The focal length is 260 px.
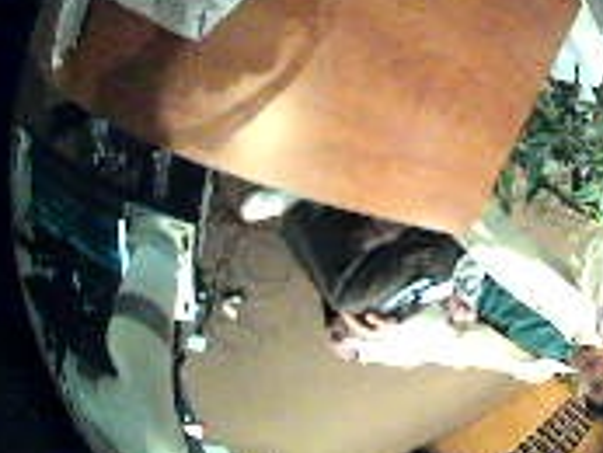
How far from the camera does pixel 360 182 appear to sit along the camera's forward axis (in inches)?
14.99

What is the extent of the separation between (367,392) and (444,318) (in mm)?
1734

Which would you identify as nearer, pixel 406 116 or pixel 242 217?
pixel 406 116

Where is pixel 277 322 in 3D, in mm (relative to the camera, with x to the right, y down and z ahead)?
(-165, 500, 1536)

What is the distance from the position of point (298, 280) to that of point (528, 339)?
1066mm

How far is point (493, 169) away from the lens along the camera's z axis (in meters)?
0.39

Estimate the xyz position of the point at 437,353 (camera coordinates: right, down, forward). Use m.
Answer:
(0.368, 0.422, 0.742)

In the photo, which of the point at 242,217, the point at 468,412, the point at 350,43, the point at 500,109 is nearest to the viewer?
the point at 350,43

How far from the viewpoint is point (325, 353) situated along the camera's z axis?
1735 millimetres

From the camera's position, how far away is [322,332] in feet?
5.37

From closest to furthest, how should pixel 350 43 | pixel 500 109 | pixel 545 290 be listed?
pixel 350 43
pixel 500 109
pixel 545 290

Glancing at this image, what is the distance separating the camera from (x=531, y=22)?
240 millimetres

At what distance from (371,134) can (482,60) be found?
21.8 centimetres

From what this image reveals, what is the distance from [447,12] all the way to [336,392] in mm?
2309

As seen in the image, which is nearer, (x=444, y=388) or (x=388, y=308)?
(x=388, y=308)

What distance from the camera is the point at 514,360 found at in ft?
2.05

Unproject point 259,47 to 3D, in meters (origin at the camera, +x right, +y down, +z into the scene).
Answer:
(-0.071, -0.192, 0.290)

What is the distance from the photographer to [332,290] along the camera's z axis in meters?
0.74

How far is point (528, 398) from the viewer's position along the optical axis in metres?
3.27

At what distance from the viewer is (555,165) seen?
0.65m

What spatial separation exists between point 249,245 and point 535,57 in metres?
1.25

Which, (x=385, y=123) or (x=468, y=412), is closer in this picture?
(x=385, y=123)

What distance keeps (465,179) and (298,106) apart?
30.2cm
